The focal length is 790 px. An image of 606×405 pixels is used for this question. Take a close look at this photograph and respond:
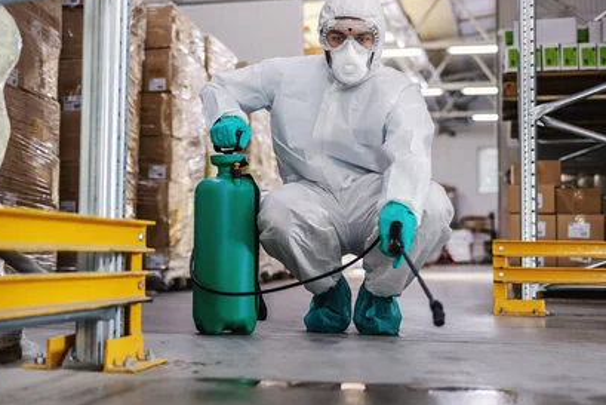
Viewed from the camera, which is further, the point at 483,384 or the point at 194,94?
the point at 194,94

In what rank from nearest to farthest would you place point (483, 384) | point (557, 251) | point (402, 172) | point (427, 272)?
1. point (483, 384)
2. point (402, 172)
3. point (557, 251)
4. point (427, 272)

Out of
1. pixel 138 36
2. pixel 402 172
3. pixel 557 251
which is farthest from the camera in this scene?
pixel 138 36

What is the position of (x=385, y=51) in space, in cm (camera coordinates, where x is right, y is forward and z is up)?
(141, 1359, 258)

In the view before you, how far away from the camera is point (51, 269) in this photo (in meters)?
3.82

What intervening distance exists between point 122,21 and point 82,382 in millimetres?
1127

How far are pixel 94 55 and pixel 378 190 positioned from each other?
159 centimetres

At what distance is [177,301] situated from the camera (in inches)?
205

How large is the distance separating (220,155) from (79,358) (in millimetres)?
1272

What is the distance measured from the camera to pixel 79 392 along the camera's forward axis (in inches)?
78.7

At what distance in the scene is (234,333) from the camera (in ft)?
11.1

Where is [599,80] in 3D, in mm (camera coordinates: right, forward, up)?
(2204, 6036, 907)

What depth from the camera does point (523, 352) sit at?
2933 mm

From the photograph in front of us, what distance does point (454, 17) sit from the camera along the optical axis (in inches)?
555

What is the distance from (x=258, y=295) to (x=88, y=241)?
145cm

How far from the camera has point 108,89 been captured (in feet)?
8.01

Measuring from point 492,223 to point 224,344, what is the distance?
16.0 m

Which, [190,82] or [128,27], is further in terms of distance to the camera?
[190,82]

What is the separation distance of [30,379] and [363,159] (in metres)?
1.91

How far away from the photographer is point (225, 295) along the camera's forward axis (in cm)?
328

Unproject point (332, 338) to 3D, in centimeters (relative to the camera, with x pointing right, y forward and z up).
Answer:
(12, 331, -56)

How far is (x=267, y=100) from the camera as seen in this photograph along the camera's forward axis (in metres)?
3.78
